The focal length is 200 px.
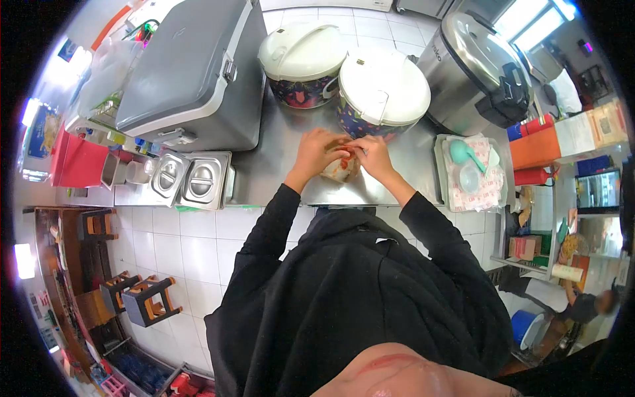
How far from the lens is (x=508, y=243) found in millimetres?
1299

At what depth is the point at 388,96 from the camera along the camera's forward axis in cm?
40.5

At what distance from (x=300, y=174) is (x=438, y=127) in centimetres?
57.3

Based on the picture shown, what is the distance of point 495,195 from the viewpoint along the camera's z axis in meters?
0.64

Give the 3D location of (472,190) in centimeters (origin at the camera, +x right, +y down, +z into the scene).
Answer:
(54.4, -5.2, 60.6)

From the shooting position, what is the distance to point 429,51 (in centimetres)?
45.1

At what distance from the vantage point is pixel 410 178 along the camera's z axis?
2.149 ft

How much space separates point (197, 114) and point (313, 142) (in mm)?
249

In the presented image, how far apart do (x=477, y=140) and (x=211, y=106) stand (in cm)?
92.8

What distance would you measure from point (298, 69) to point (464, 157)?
636 mm

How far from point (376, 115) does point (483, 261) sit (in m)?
1.97

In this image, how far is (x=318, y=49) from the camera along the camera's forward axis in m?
0.46

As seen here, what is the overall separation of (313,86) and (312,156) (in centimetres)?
23.2

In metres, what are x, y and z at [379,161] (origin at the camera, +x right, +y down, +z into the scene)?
(0.121, -0.096, 0.436)

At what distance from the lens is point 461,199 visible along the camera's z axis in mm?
637

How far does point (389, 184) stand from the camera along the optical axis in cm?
43.9

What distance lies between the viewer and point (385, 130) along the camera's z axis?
500 millimetres

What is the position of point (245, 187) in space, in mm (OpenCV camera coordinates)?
(-280, -61, 680)
